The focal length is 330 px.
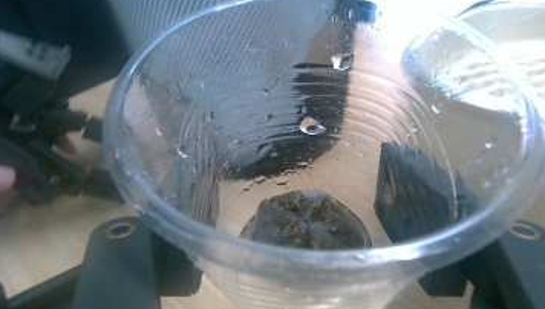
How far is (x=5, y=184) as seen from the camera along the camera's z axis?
0.23 meters

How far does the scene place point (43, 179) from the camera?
0.23 meters

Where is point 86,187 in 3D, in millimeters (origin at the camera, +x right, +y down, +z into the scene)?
(-142, 25, 252)

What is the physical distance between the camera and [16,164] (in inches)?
8.96

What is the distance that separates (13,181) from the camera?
0.23 meters

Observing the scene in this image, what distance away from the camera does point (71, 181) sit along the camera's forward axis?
24.4 cm

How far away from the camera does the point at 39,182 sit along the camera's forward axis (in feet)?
0.77

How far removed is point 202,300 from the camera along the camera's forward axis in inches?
7.96

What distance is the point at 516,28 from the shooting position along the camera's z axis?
0.20 metres

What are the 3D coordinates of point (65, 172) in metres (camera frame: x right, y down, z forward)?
(-0.153, 0.013, 0.242)

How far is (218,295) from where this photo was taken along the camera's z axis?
0.666 feet

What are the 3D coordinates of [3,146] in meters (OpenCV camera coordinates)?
(-0.182, -0.006, 0.221)
